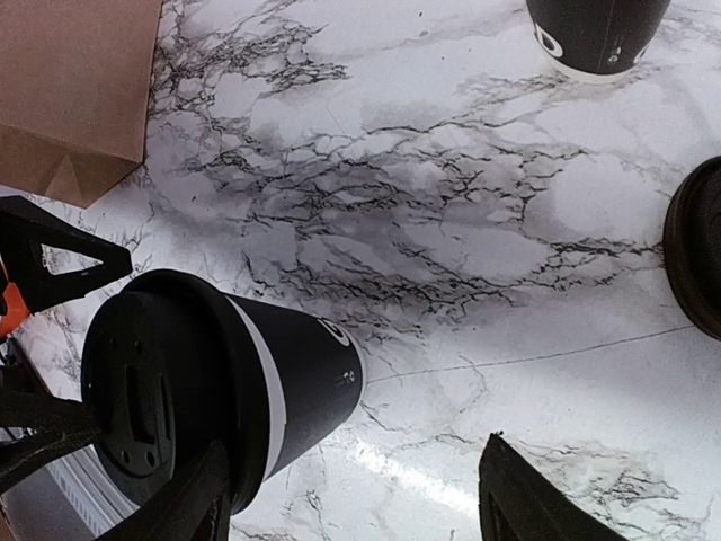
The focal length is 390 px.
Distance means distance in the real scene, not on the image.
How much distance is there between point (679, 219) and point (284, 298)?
214mm

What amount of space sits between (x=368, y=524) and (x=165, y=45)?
0.465 metres

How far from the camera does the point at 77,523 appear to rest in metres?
0.328

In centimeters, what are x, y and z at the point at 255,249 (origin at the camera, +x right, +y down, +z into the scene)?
(-6.1, -1.1, 24.2)

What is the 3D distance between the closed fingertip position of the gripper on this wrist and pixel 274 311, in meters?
0.068

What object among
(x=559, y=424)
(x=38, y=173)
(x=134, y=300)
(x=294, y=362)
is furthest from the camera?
(x=38, y=173)

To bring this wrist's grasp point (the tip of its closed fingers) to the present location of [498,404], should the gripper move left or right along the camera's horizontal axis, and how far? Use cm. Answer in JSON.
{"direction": "right", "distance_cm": 6.9}

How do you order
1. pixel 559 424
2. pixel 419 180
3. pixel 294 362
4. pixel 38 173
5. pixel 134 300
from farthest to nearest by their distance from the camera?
pixel 38 173, pixel 419 180, pixel 559 424, pixel 294 362, pixel 134 300

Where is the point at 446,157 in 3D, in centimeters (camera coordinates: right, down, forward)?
(5.0, -5.8, 19.7)

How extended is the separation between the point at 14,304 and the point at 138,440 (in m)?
0.474

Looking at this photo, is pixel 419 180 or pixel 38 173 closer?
pixel 419 180

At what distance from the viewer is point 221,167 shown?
0.267 m

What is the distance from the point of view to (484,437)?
17.0cm

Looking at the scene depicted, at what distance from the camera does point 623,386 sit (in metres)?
0.145

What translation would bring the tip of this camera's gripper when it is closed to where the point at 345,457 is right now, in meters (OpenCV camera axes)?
(-0.005, 0.053, 0.105)

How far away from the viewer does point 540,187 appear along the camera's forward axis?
174 mm

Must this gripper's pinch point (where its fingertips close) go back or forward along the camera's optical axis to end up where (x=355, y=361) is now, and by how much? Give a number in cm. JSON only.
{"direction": "forward", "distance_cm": 10.0}

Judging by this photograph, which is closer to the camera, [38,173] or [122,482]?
[122,482]

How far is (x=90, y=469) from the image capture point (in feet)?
1.035

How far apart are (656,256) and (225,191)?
26.5cm

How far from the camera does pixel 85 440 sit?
0.103 m

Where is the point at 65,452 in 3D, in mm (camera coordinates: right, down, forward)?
(-102, 66, 101)

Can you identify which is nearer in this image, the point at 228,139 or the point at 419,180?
the point at 419,180

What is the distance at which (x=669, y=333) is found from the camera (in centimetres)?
13.8

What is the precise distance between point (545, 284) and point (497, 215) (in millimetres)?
41

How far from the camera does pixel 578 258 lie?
0.162 m

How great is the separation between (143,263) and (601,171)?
0.328m
